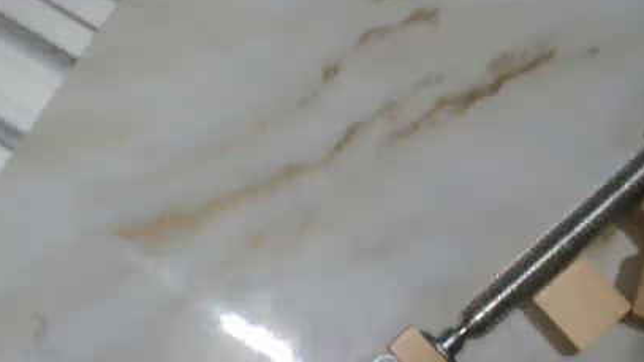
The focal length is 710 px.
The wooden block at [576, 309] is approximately 3.8 cm in width.
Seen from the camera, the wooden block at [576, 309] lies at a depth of 31.7 cm.
